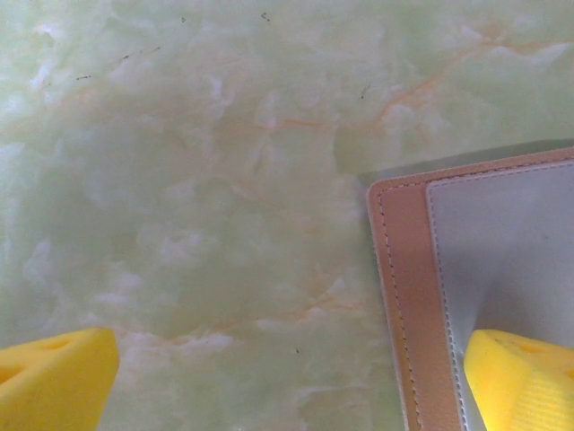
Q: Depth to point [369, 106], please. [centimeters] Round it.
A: About 11 centimeters.
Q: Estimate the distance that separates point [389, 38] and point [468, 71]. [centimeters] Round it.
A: The distance is about 3 centimeters.
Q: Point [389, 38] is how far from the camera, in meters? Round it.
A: Depth: 0.11 meters.
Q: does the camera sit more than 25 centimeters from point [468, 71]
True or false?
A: False.
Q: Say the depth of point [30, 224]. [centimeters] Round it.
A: About 12 centimeters from the camera.
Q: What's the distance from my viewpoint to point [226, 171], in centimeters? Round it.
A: About 11 centimeters from the camera.
